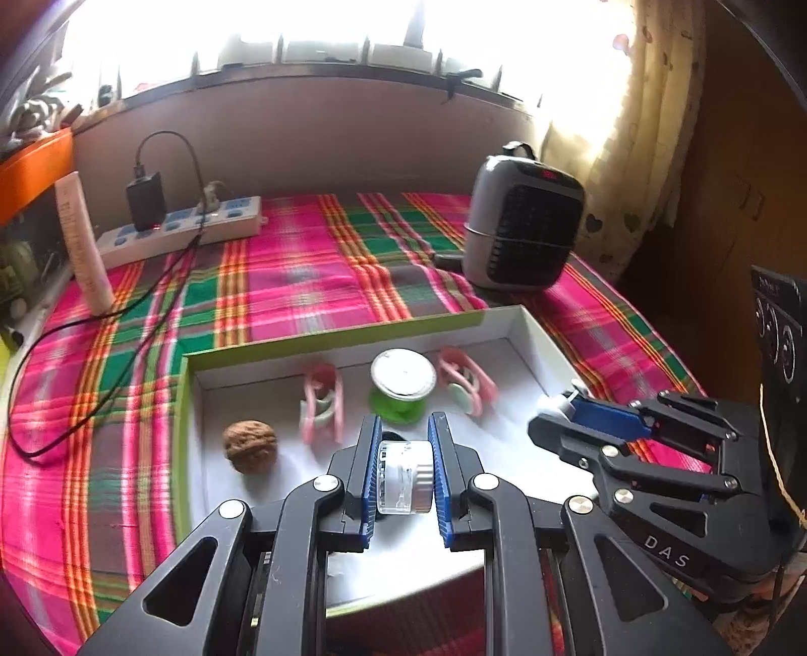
**Question:** Check whether the width of the white lid @ (402, 374) is under 2.5 inches. Yes or no?
**Answer:** Yes.

**Question:** I need to know which is nearer the camera, the white power strip or the white lid @ (402, 374).
**Answer:** The white lid.

**Question:** Depth to the walnut, please.
**Answer:** 5.4 inches.

